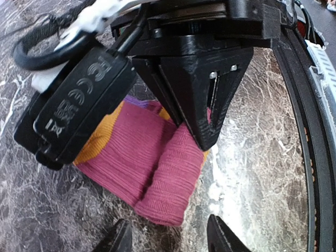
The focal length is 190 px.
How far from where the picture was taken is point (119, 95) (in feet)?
0.220

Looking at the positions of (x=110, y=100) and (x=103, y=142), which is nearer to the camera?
(x=110, y=100)

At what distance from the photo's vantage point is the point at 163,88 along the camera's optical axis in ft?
0.345

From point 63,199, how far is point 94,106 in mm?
118

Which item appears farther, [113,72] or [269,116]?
[269,116]

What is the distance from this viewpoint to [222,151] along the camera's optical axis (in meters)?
0.154

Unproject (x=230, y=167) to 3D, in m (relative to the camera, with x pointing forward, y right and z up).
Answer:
(0.149, 0.053, -0.035)

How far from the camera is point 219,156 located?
15.2 centimetres

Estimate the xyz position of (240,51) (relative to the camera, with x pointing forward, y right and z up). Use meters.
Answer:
(0.098, 0.043, 0.044)

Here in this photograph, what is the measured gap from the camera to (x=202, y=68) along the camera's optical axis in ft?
0.271

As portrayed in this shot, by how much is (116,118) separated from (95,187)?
59 millimetres

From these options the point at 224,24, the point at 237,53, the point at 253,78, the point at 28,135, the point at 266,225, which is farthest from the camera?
the point at 253,78

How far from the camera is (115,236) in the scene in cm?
6.7

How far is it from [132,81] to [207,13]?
40 millimetres

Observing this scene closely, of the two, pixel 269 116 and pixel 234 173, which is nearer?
pixel 234 173

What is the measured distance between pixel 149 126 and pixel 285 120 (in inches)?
5.49

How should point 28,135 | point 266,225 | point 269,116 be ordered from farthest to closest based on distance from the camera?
point 269,116, point 266,225, point 28,135

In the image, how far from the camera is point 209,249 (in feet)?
0.277

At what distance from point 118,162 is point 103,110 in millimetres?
77

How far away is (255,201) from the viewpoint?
13.6 cm

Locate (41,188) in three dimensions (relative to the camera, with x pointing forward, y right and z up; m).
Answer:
(0.135, -0.114, -0.056)

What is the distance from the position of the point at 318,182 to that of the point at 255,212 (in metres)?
0.084

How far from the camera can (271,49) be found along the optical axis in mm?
217
